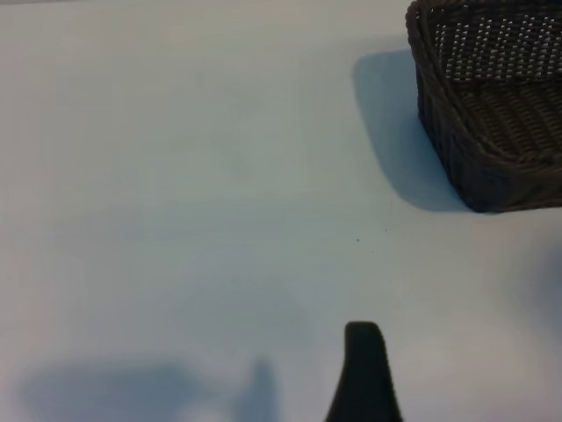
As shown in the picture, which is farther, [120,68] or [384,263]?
[120,68]

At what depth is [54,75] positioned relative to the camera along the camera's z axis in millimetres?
388

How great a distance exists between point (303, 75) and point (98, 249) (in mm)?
224

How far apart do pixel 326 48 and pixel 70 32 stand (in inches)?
9.28

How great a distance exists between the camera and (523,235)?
1.052ft

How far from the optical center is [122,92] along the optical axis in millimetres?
380

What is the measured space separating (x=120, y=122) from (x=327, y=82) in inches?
6.94

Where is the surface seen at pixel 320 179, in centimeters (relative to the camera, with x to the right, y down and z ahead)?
(2.6, -1.5, 34.0)

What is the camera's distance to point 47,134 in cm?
35.2

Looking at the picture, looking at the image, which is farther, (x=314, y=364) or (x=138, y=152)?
(x=138, y=152)

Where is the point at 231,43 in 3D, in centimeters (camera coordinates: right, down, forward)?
(-5.1, -14.4, 42.2)

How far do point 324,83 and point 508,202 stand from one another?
0.180m

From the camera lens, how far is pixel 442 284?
29.7 cm

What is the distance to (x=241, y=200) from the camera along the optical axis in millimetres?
326

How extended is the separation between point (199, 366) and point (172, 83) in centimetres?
23.8

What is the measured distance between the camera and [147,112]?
1.211 feet

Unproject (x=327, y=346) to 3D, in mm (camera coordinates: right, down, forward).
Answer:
(24, 87, 270)

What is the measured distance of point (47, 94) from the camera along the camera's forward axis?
1.231ft

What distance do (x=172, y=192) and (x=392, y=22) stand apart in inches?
11.06

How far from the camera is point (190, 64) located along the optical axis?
0.403 metres

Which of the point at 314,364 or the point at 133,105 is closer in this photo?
the point at 314,364
